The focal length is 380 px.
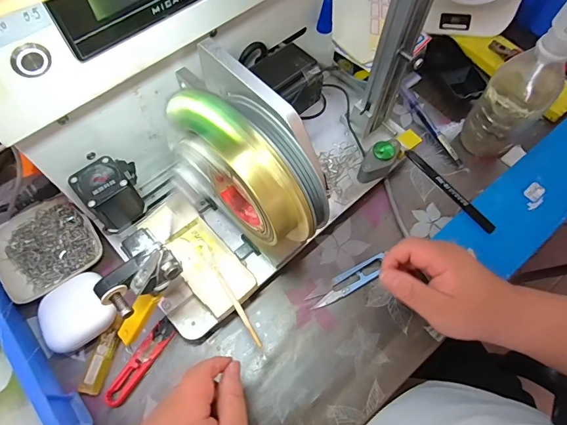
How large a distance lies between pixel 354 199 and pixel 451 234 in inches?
4.48

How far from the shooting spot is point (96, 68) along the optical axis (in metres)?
0.25

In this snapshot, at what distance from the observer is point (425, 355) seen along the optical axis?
0.38m

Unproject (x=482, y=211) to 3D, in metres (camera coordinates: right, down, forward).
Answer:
(0.220, -0.001, 0.422)

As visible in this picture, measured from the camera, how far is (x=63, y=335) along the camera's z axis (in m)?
0.36

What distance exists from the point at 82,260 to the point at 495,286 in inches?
15.69

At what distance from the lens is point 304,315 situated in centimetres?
39.9

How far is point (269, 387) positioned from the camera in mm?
369

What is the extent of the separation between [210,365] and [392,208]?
27.4 centimetres

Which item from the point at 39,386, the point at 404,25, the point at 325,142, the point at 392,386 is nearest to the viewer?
the point at 39,386

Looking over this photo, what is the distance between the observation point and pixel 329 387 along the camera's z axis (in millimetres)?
374

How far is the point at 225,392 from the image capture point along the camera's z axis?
29.5 centimetres

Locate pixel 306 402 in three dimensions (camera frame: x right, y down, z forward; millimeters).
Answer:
(22, 183, 366)

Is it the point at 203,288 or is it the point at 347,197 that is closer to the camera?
the point at 203,288

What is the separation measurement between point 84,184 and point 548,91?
0.47 metres

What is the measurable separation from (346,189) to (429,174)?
3.85 inches

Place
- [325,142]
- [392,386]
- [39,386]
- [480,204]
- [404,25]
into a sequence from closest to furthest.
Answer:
[39,386], [404,25], [392,386], [480,204], [325,142]

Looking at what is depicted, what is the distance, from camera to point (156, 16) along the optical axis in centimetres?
25.0

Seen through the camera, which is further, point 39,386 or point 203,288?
point 203,288

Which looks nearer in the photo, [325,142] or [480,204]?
[480,204]

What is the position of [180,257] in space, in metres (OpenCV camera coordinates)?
(-0.106, 0.046, 0.394)

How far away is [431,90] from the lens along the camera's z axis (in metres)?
0.53

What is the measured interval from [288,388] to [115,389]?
0.16 meters
